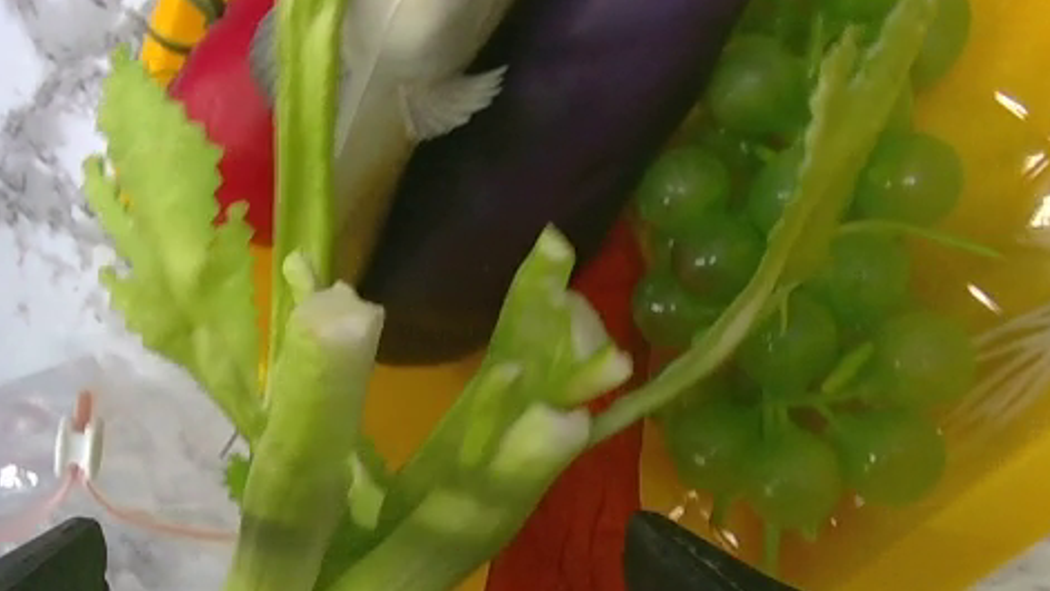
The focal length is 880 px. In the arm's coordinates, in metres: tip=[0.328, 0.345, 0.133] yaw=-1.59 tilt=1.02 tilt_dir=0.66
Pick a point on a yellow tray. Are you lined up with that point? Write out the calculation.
Yellow tray: at (1019, 105)
Spot straight below the gripper: (557, 484)
Error right in the image ≈ 0.069 m
Error up in the image ≈ 0.075 m
Image right, in the arm's axes = (cos(yaw), sin(yaw)) = (cos(-1.59), sin(-1.59)) = (-0.019, -1.000)
Image up, in the arm's axes = (-sin(yaw), cos(yaw)) = (1.000, -0.019)
Move = error right × image right + error up × image up = 0.069 × (-0.019, -1.000) + 0.075 × (1.000, -0.019) = (0.074, -0.070) m
New position = tip + move = (0.328, 0.345) + (0.074, -0.070) = (0.402, 0.275) m
Length of the move = √(0.074² + (-0.070)²) = 0.102 m
Lined up (within 0.02 m)? 0.102 ≥ 0.02, so no
